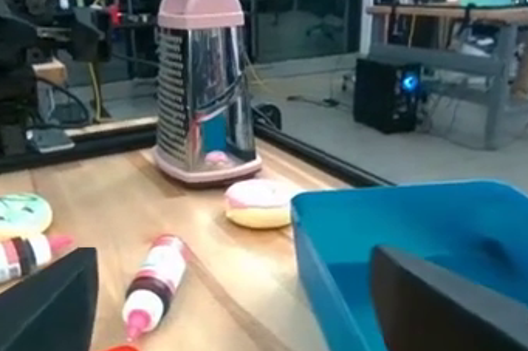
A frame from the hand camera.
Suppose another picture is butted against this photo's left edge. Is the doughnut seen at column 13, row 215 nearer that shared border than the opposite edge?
yes
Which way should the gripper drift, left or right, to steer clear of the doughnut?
right
